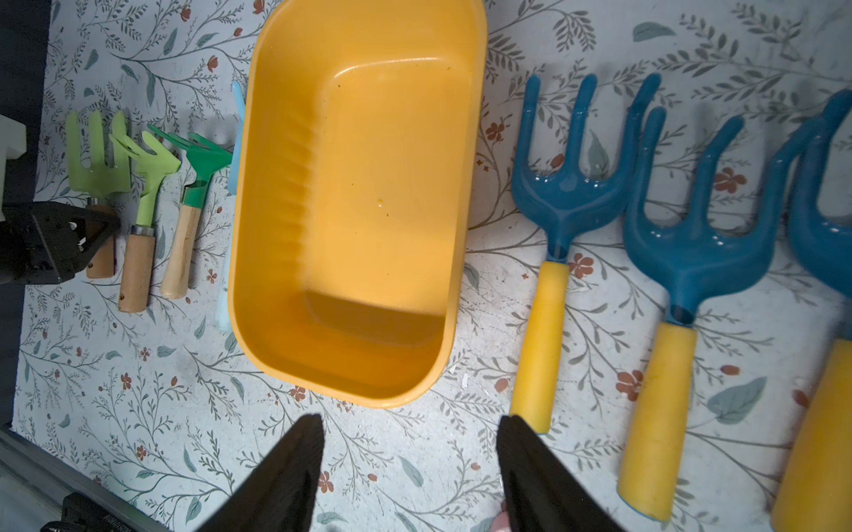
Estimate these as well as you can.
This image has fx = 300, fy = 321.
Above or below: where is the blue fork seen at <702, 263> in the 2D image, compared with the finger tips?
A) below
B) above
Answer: B) above
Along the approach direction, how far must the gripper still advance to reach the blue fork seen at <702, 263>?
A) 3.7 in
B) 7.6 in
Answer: A) 3.7 in
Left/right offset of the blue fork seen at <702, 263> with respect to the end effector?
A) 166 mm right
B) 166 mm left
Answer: A) 166 mm right
